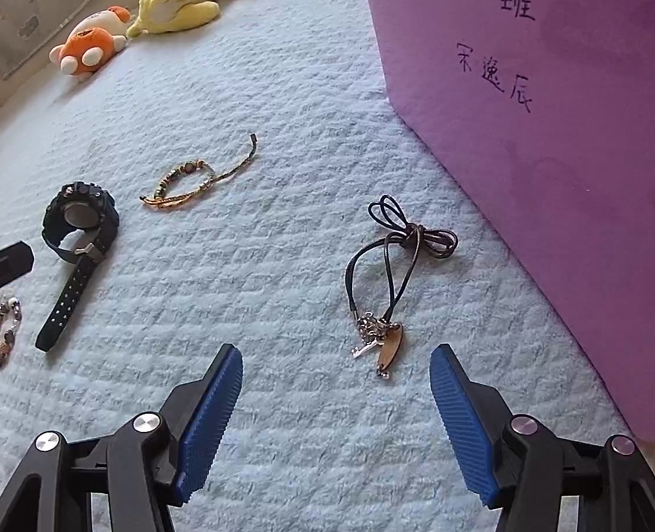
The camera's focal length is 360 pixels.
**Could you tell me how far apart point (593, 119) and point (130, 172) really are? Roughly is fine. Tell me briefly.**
It's about 33 centimetres.

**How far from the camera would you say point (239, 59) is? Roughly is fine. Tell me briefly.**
35 centimetres.

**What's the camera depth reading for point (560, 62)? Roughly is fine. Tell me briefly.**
That's 8 centimetres.

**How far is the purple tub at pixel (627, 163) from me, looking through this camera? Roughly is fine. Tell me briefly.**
It's about 7 centimetres away.

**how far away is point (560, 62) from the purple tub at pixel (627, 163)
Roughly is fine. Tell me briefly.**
~4 centimetres

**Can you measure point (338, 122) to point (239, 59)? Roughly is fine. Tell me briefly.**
Estimated: 19 centimetres.

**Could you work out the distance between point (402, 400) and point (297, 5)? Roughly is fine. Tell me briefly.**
About 51 centimetres apart.

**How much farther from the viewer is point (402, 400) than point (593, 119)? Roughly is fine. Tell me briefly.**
Around 8 centimetres deeper.

